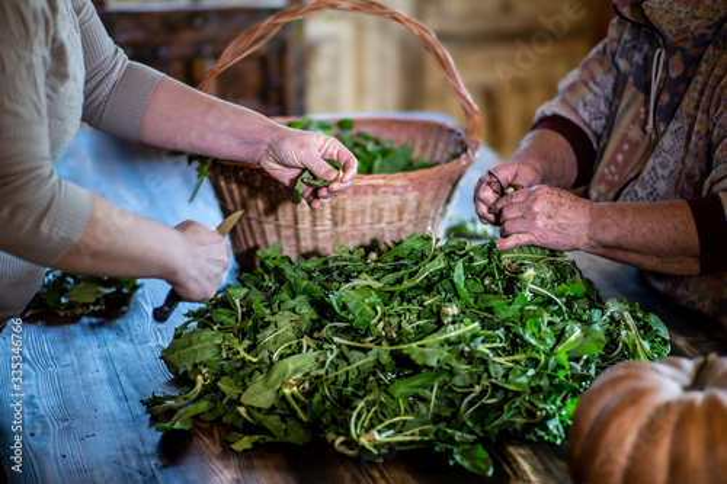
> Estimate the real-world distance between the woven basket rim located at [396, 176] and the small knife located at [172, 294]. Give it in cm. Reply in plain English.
Around 36.3 cm, point to point.
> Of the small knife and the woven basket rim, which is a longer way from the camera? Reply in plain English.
The woven basket rim, it's more distant.
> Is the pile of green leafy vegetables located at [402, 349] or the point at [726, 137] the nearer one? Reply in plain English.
Closer: the pile of green leafy vegetables located at [402, 349]
